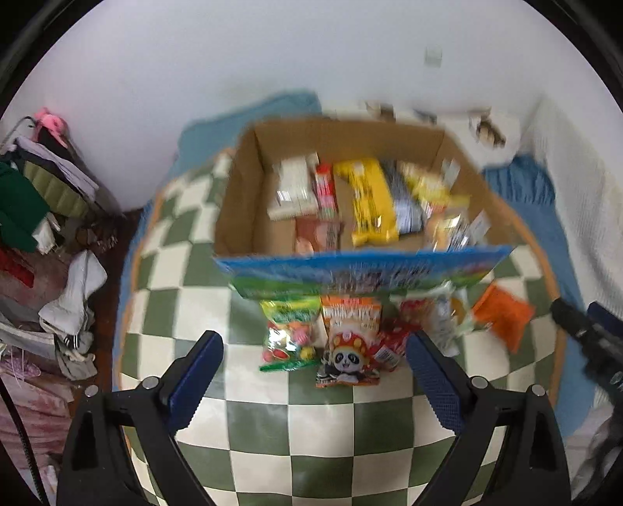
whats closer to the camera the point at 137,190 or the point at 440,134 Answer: The point at 440,134.
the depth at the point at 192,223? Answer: 36.5 cm.
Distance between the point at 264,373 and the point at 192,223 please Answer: 26.9 cm.
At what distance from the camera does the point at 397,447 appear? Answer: 22.5 cm.
